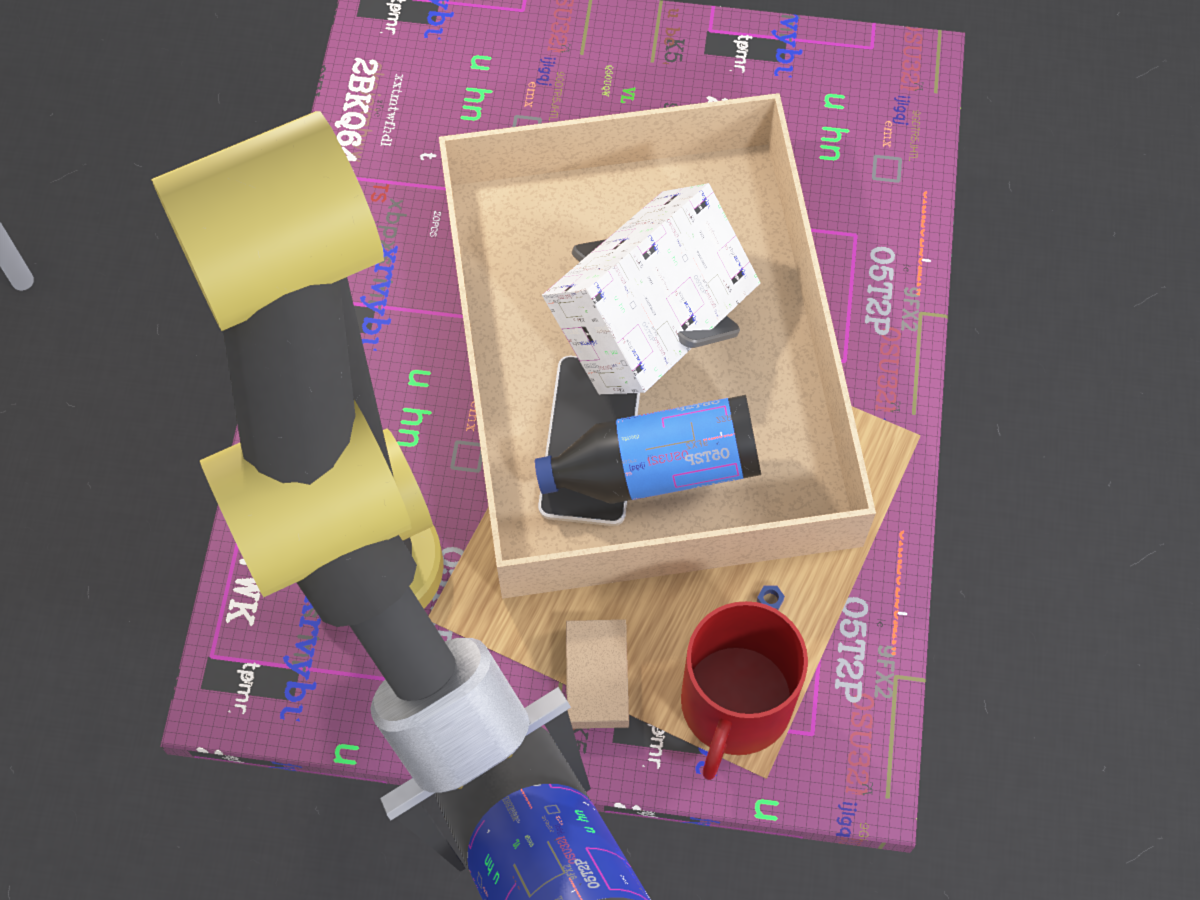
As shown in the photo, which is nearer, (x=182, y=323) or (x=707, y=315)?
(x=707, y=315)

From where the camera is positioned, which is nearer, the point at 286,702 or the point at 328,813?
the point at 286,702

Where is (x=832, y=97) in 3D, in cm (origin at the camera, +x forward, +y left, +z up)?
(163.0, -21.5, 32.7)

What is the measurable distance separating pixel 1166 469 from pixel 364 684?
1165 mm

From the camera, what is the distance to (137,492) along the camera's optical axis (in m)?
2.142

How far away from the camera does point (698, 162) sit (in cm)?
159.7

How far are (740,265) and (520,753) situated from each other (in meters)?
0.532

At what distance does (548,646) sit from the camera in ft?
4.647

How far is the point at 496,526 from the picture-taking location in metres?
1.378

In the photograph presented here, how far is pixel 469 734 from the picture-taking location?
1020mm

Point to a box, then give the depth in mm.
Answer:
(597, 673), 1386 mm

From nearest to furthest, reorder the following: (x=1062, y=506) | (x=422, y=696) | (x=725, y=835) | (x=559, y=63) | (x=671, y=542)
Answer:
(x=422, y=696)
(x=671, y=542)
(x=559, y=63)
(x=725, y=835)
(x=1062, y=506)

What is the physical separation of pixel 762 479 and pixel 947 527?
71.2 centimetres

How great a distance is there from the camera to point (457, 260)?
1.474 m

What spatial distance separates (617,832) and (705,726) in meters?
0.674

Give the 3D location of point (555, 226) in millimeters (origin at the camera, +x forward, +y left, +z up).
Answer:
(1570, 40, 200)

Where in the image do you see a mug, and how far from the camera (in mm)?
[742,678], 1401 mm

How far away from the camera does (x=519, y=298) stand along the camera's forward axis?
154.1 cm

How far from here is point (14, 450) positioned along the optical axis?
216.5cm
